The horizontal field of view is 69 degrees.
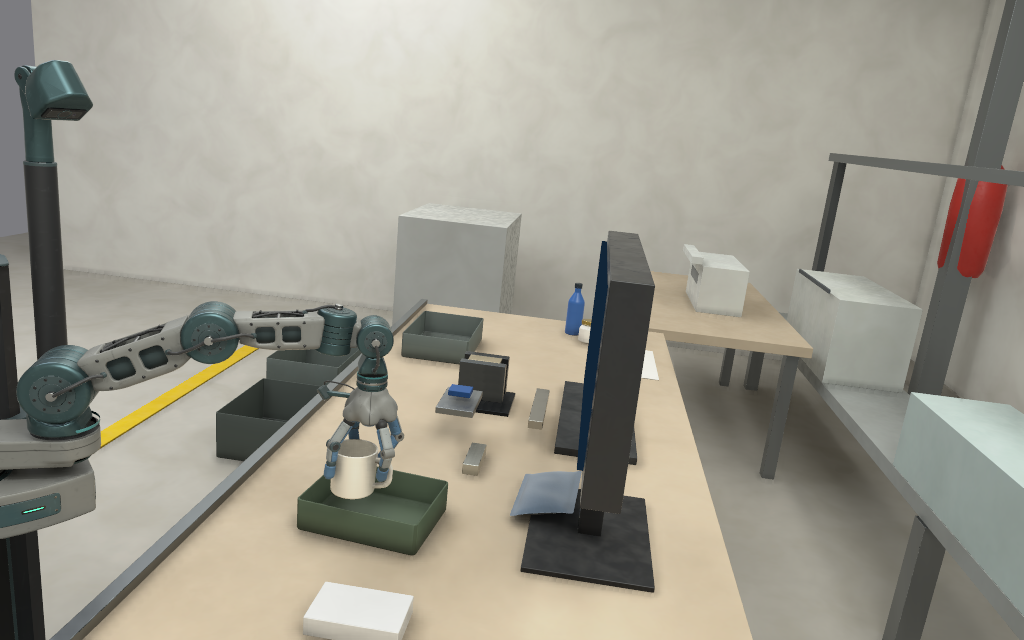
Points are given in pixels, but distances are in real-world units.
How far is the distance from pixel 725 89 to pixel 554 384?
3.69 m

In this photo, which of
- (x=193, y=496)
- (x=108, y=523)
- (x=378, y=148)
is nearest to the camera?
(x=108, y=523)

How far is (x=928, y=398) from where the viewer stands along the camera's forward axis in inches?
99.90

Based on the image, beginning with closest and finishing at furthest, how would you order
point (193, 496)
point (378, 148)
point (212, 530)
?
point (212, 530), point (193, 496), point (378, 148)

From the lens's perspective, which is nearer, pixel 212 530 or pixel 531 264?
pixel 212 530

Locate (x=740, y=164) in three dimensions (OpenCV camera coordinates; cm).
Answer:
(168.9, -115.0, 547.2)

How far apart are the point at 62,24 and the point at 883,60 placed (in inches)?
243.92

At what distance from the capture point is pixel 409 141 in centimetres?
572.3

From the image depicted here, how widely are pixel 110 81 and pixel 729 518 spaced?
5644 mm

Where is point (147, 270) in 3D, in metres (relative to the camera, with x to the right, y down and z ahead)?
(-3.080, -0.418, 6.255)

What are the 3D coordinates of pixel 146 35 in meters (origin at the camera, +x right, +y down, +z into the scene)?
(-2.848, -2.217, 5.767)

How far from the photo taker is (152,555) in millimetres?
1347

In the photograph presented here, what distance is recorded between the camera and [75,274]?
622.4cm

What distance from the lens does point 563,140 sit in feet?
18.32

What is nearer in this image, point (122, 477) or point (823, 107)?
point (122, 477)

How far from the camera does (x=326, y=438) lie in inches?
76.13

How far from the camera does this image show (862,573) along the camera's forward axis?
294.7cm

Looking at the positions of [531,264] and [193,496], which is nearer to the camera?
[193,496]

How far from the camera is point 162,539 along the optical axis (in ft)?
4.59

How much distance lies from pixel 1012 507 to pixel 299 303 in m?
5.14

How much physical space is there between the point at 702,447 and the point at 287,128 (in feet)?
13.08

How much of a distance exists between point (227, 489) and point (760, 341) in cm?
261.9

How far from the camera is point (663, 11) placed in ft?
17.32
